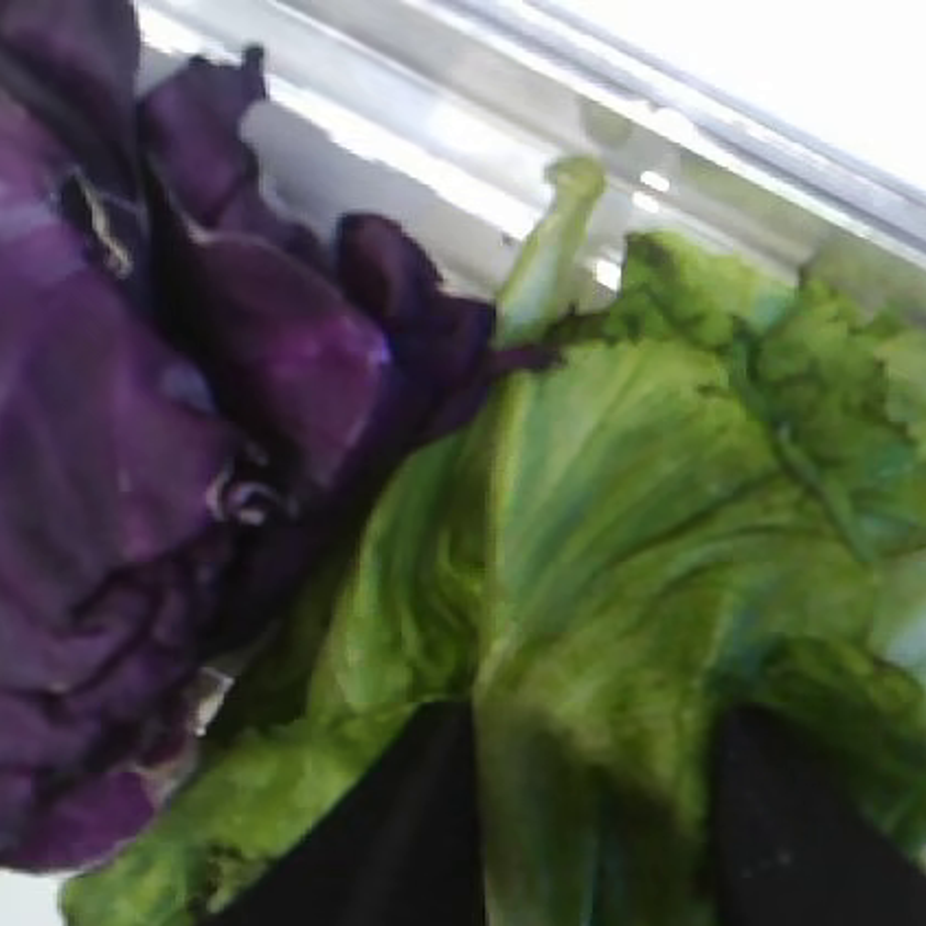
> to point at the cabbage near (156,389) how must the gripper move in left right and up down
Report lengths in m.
left by 0.044 meters / up by 0.044 meters
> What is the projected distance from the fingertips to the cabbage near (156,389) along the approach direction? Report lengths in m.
0.006 meters
